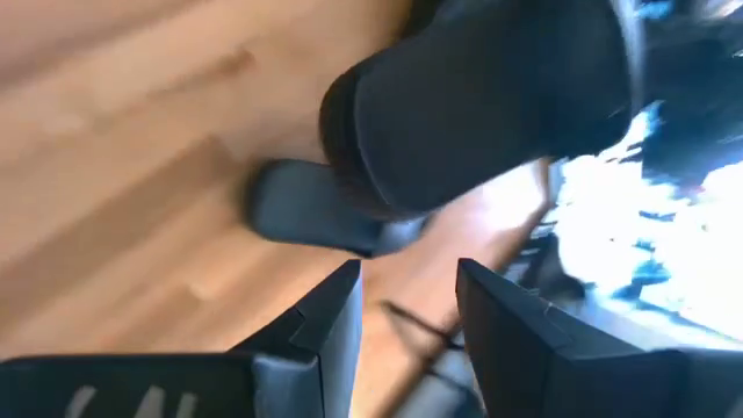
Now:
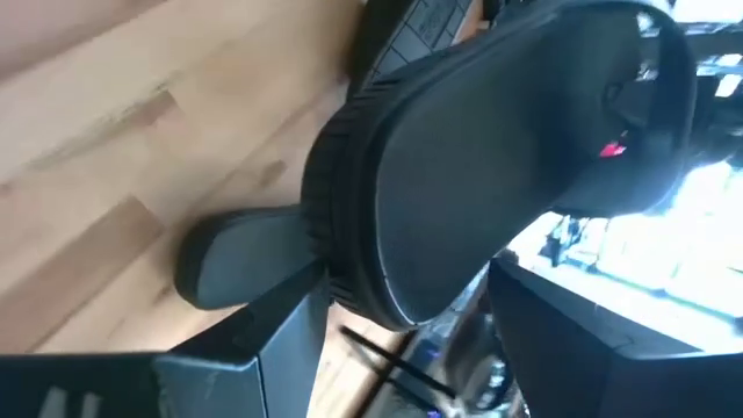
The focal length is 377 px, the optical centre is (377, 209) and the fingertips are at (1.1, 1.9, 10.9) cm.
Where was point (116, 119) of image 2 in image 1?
[208, 68]
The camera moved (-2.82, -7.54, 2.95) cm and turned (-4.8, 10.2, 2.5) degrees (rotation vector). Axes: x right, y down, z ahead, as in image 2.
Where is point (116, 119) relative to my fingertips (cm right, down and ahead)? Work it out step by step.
Match in image 1: (208, 68)
Lens distortion: small
Without the rotation = (208, 68) rotated by (4.8, -10.2, -2.5) degrees = (103, 23)
Shift in y = 23 - 119 = -96 px
Pixels from centre = 23 - 209 = -186 px
Depth = (focal length * move down - pixels from centre * move ahead) / shift = (377 * (-7.54) - (-186) * 2.95) / (-96) = (-2842.58 - (-548.7)) / (-96) = -2293.88 / (-96) = 23.9 cm
Right of the camera: about -16.8 cm
Down from the camera: about -5.8 cm
From the fingertips = (right, down, depth) - fingertips = (-16.8, -5.8, 23.9) - (1.1, 1.9, 10.9) = (-17.9, -7.7, 13.0) cm
Between the fingers? no
